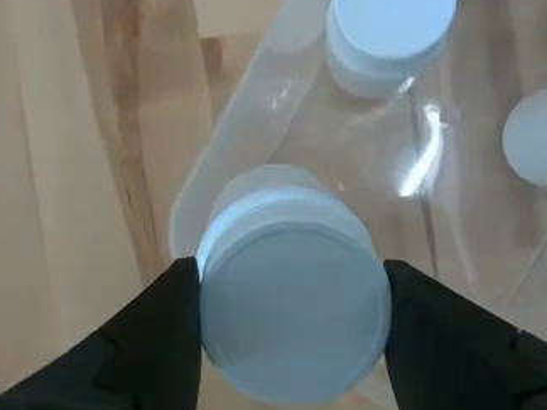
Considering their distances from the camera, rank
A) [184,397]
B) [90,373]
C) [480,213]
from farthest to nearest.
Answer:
[480,213], [184,397], [90,373]

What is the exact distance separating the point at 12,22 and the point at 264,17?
12.0 cm

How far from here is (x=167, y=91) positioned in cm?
24.5

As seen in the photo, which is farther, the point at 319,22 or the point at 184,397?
the point at 319,22

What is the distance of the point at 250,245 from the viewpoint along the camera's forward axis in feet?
0.315

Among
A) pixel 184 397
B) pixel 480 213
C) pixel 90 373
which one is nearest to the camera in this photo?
pixel 90 373

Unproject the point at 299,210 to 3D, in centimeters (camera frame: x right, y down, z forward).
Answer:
(0.5, 0.1, 10.0)

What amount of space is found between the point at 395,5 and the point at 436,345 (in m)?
0.115

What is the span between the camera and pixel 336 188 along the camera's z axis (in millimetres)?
242

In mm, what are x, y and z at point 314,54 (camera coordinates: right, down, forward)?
(18, -66, 240)

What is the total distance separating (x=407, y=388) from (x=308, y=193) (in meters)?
0.040

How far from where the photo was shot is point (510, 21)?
9.15 inches

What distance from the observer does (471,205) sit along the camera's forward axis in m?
0.238

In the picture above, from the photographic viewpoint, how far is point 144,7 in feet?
0.800

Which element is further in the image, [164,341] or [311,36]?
[311,36]

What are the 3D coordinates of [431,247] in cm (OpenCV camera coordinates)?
(6.8, 1.8, 24.0)

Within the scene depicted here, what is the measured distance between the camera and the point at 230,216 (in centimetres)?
10.5

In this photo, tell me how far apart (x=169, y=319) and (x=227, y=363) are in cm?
2.7

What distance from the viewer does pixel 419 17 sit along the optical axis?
0.163 m

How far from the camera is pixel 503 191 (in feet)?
0.777

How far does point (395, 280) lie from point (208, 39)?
177 mm

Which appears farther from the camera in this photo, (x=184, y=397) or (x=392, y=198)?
(x=392, y=198)

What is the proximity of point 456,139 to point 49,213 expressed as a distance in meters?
0.187
